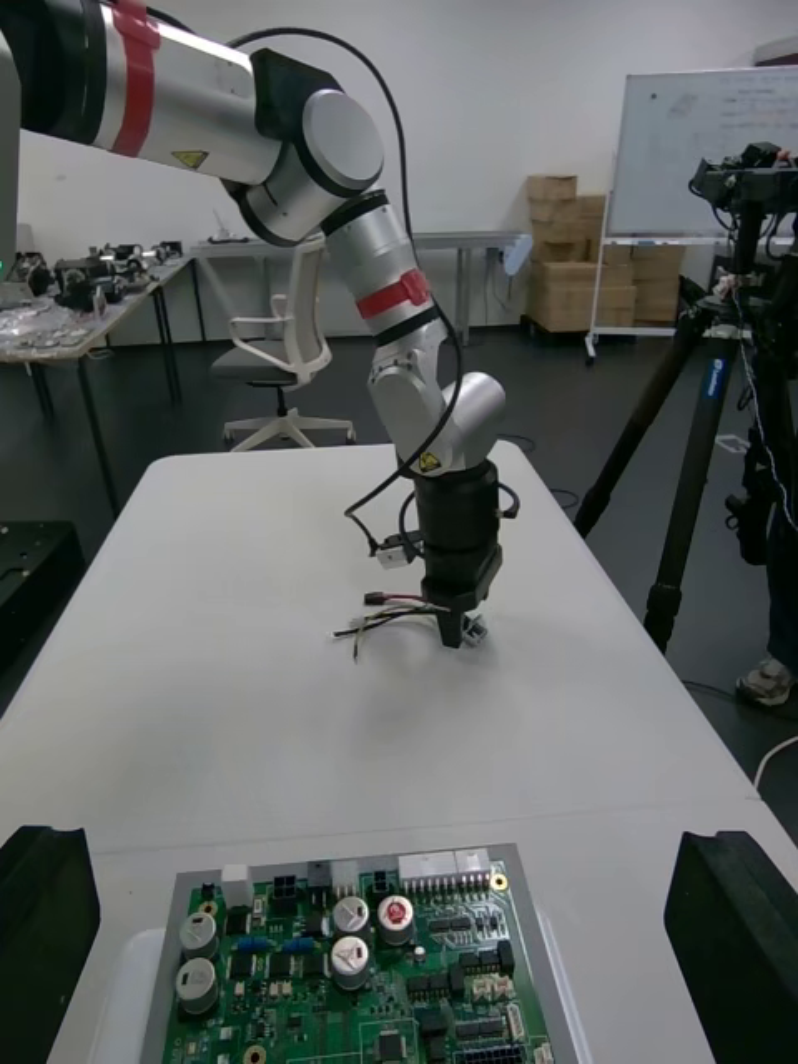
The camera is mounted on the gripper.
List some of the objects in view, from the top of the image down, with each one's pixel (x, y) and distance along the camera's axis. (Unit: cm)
1. whiteboard: [670, 122], 385.2 cm
2. cardboard box: [539, 187], 446.5 cm
3. black tripod: [743, 190], 92.9 cm
4. cardboard box: [591, 206], 445.6 cm
5. cardboard box: [541, 210], 454.4 cm
6. cardboard box: [592, 226], 451.4 cm
7. cardboard box: [544, 231], 457.8 cm
8. cardboard box: [542, 251], 465.3 cm
9. cardboard box: [614, 255], 438.3 cm
10. cardboard box: [657, 263], 441.1 cm
11. cardboard box: [556, 273], 445.3 cm
12. cardboard box: [657, 301], 453.6 cm
13. cardboard box: [562, 308], 455.8 cm
14. cardboard box: [662, 321], 460.6 cm
15. white office chair: [290, 364], 276.5 cm
16. green circuit board: [463, 991], 30.3 cm

